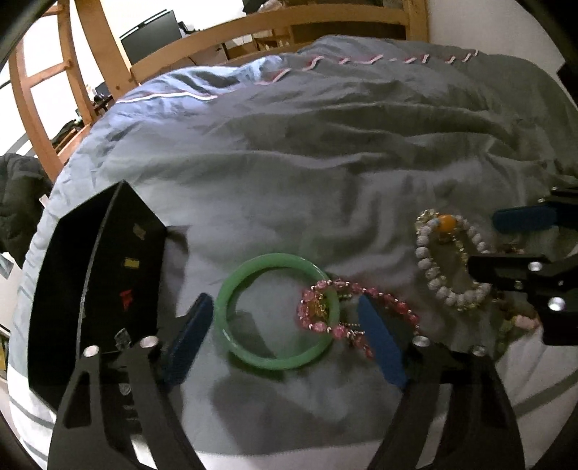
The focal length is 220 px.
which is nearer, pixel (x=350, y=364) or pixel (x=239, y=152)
Pixel (x=350, y=364).
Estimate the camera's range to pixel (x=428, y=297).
Around 114 mm.
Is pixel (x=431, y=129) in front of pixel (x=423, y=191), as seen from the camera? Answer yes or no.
No.
